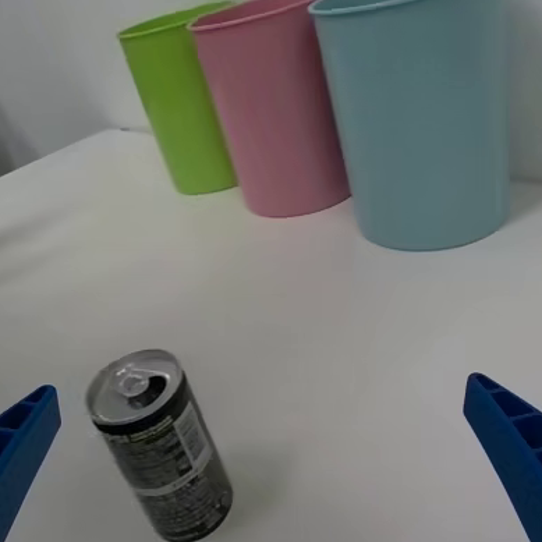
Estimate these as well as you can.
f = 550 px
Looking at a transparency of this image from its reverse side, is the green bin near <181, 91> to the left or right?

Right

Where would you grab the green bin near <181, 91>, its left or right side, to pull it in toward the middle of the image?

Right

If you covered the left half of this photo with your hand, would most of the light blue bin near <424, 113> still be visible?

Yes

